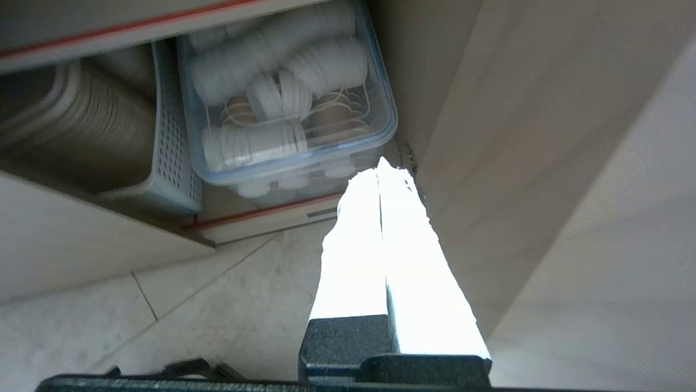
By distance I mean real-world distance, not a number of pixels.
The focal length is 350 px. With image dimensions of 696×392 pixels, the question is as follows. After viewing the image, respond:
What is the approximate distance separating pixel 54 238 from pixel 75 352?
1.395 feet

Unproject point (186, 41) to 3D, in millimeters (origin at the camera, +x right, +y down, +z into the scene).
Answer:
(-270, -255, 571)

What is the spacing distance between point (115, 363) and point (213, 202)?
1.294ft

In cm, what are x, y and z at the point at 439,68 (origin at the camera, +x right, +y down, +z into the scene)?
(9.1, -13.2, 36.0)

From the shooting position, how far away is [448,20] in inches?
12.13

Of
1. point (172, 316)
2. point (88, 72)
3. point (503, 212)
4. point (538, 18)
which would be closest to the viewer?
point (538, 18)

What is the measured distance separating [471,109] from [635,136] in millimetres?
167

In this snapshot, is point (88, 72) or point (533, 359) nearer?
point (533, 359)

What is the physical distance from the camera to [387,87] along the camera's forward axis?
52.1 cm

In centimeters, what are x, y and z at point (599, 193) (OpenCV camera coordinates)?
(13.3, -0.2, 18.5)

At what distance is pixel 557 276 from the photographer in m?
0.260

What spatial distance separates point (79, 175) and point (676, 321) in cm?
66.2

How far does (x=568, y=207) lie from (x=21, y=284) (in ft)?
2.775

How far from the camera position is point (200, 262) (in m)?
0.774

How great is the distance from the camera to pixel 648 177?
15.3 cm

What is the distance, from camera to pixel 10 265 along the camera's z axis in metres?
0.514

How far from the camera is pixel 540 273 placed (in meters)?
0.283

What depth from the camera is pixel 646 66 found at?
5.30 inches

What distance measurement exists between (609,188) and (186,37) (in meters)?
0.621

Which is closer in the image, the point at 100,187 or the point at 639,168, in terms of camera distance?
the point at 639,168

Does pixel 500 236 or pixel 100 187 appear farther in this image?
pixel 100 187

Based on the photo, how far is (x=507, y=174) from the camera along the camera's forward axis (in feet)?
0.923

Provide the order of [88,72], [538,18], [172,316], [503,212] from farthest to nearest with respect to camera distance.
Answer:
[172,316], [88,72], [503,212], [538,18]
